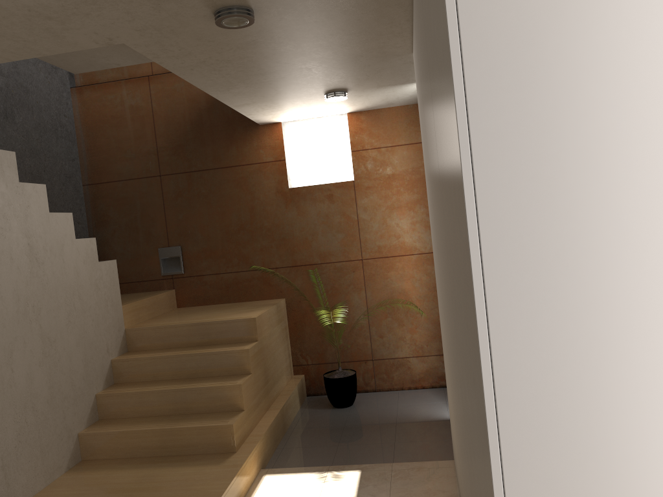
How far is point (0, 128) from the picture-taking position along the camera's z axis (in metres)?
4.46

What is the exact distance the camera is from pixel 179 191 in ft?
17.6

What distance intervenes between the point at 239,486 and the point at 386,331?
2.23 meters

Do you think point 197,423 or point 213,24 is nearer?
point 213,24

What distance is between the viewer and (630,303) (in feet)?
3.53

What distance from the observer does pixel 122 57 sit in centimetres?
386

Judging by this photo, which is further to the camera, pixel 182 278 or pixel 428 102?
pixel 182 278

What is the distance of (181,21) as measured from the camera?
2558 millimetres

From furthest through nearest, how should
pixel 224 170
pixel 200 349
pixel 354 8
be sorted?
pixel 224 170 > pixel 200 349 > pixel 354 8

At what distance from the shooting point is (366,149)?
510 cm

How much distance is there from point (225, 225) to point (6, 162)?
2208 mm

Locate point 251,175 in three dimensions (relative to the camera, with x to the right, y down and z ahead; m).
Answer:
(-0.73, -0.67, 5.26)

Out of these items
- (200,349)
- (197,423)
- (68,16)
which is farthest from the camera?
(200,349)

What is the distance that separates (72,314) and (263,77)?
6.53 feet

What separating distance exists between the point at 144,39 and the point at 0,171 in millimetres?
1260

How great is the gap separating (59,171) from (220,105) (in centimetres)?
156

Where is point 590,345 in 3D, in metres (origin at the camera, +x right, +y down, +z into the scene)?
(0.49, 0.18, 1.09)

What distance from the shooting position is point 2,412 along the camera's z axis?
10.2ft

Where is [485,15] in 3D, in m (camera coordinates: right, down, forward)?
(0.29, -0.44, 1.08)

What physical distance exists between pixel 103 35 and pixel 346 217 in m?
2.88

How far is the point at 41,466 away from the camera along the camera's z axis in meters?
3.35

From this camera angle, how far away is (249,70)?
11.3ft

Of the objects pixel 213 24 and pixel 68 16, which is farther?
pixel 213 24
